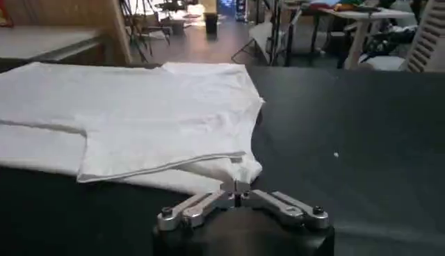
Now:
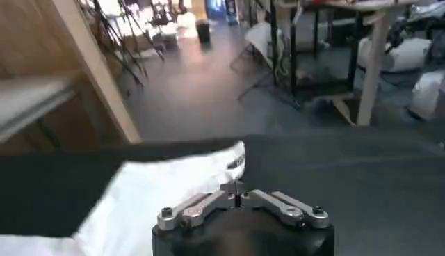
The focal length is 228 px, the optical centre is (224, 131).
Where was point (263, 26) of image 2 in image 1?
[266, 24]
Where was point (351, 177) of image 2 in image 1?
[283, 80]
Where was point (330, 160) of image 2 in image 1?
[275, 74]
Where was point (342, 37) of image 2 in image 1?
[338, 48]
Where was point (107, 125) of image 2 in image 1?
hidden
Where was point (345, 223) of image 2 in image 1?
[272, 90]
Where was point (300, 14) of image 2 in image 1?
[298, 16]
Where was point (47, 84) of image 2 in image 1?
[81, 32]
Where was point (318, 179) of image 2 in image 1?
[266, 79]
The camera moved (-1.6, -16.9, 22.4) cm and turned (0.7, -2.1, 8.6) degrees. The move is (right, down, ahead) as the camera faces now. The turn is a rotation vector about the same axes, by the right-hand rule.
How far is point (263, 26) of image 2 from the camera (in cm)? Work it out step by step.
Match in image 1: (266, 24)
Lens distortion: small
With the camera's turn undone = (266, 24) rotated by (-0.7, 2.1, -8.6) degrees = (258, 21)
Shift in x = 258 - 263 = -5 px, too small to triangulate
Estimated depth ~ 324.5 cm
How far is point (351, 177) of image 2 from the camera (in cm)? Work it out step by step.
Match in image 1: (283, 80)
Lens distortion: small
With the camera's turn undone = (283, 80) rotated by (-0.7, 2.1, -8.6) degrees = (284, 74)
Shift in y = 74 - 177 = -103 px
Pixels from centre = 74 - 131 = -57 px
Depth = (focal length * move down - pixels from centre * move ahead) / shift = (228 * (-16.9) - (-57) * 22.4) / (-103) = (-3853.2 - (-1276.8)) / (-103) = -2576.4 / (-103) = 25.0 cm
